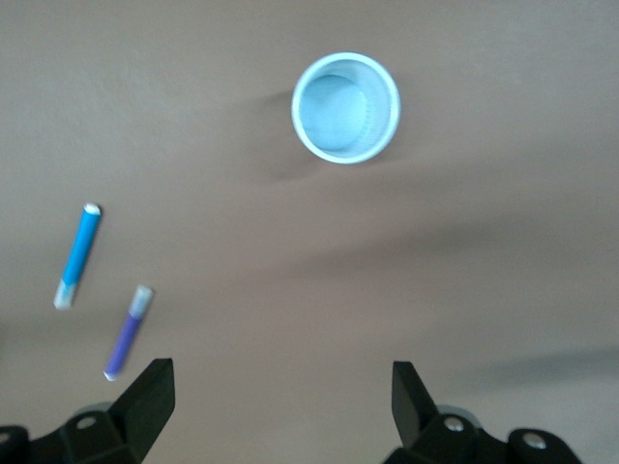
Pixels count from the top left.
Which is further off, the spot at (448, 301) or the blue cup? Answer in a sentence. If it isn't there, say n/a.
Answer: The spot at (448, 301) lies farther out.
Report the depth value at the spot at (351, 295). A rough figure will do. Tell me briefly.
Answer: 468 mm.
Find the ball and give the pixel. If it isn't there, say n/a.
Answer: n/a
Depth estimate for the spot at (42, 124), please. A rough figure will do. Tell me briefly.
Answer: Close to 395 mm.
